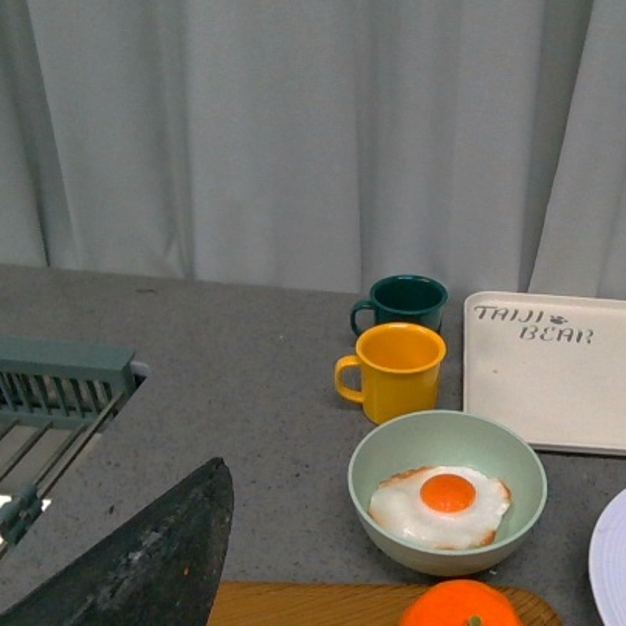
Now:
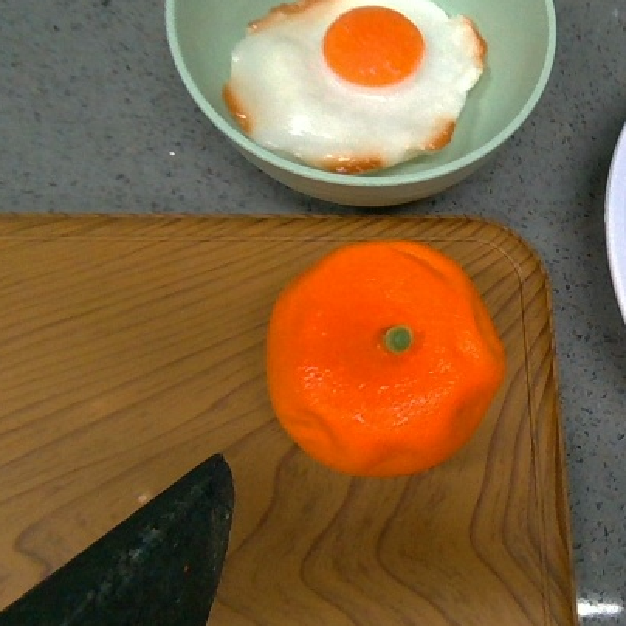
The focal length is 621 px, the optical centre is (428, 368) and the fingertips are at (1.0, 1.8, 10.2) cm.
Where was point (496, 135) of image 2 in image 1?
[519, 532]
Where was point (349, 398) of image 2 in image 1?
out of view
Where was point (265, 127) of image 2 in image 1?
[389, 532]
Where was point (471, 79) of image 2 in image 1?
[503, 509]
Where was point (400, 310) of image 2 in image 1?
[474, 610]
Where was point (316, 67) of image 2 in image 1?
[417, 503]
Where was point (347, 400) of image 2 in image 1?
out of view
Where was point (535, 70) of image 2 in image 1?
[537, 500]
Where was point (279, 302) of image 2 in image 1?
[403, 613]
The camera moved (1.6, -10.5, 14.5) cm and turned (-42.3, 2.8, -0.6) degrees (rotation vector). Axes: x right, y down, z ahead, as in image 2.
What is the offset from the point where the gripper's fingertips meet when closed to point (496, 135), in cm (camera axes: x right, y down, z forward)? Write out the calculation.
Same point in image 1: (519, 532)
Lens distortion: small
Without the rotation = (519, 532) rotated by (42.3, -2.8, 0.6) degrees = (494, 46)
Parallax in y = 46 − 135 = -89 px
Pixels from centre = 46 − 368 = -322 px
Depth = (focal length × move down − pixels from centre × move ahead) / parallax = (621 × (-10.5) − (-322) × 14.5) / (-89) = (-6520.5 − (-4669)) / (-89) = -1851.5 / (-89) = 20.8 cm
Right of the camera = (x − centre x) × depth / focal length = (496 − 428) × 20.8 / 621 = 2.3 cm
Down from the camera = (y − centre y) × depth / focal length = (135 − 368) × 20.8 / 621 = -7.8 cm
Offset = (right, down, depth) − fingertips = (2.3, -7.8, 20.8) − (1.0, 1.8, 10.2) = (1.3, -9.6, 10.6) cm
Would the fingertips close on that exact spot? no
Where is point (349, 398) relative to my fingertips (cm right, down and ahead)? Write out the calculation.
Same point in image 1: out of view, so can't triangulate
Depth by eye ≈ 17.0 cm
Right of the camera = (x − centre x) × depth / focal length = (349 − 428) × 17.0 / 621 = -2.2 cm
Down from the camera = (y − centre y) × depth / focal length = (398 − 368) × 17.0 / 621 = 0.8 cm
Offset = (right, down, depth) − fingertips = (-2.2, 0.8, 17.0) − (1.0, 1.8, 10.2) = (-3.2, -1.0, 6.8) cm
Would the fingertips close on that exact spot? no
